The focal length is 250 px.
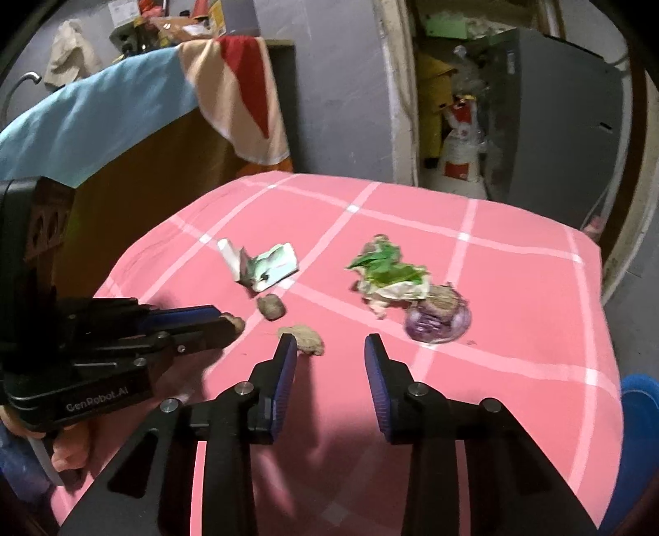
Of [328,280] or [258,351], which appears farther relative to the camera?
[328,280]

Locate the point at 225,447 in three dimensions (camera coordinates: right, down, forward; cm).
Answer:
(-2.6, 4.5, 5.1)

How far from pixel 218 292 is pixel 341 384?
11.7 cm

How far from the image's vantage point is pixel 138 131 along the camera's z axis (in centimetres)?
21.4

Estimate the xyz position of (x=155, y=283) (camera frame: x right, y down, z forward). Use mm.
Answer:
(-156, 9, 192)

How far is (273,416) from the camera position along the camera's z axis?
0.07 meters

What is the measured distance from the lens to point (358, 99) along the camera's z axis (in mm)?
466

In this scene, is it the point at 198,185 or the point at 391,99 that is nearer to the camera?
the point at 198,185

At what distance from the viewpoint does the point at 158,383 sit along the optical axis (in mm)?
126

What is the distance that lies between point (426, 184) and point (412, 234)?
4.083 feet

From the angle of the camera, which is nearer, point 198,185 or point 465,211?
point 465,211

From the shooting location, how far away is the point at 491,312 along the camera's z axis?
0.434ft

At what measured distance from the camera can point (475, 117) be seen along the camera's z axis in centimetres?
100.4

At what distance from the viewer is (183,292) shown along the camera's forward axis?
185mm

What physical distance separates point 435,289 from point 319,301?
0.07 metres

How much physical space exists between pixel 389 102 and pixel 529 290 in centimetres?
50.0

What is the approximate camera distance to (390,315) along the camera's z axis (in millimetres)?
149
